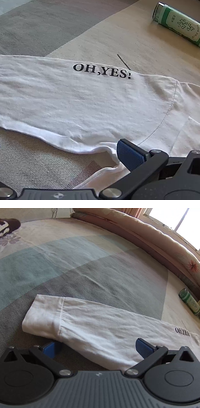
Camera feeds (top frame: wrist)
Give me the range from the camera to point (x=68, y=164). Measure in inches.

7.7

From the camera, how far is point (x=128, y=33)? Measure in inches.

13.8

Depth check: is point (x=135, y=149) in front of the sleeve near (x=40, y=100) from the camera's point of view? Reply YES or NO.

YES

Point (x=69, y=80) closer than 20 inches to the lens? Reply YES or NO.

YES

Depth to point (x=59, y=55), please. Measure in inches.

11.8

